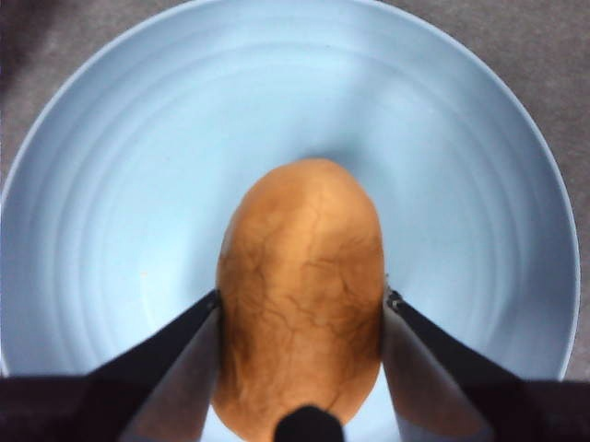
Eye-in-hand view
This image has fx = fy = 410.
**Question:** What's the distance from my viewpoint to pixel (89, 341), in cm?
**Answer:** 15.6 cm

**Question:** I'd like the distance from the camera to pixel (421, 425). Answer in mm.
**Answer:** 97 mm

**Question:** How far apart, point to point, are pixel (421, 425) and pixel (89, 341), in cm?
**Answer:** 12.2 cm

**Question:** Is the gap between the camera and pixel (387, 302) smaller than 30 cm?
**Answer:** Yes

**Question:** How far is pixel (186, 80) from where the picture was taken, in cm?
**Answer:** 15.0 cm

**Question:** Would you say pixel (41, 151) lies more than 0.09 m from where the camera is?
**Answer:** Yes

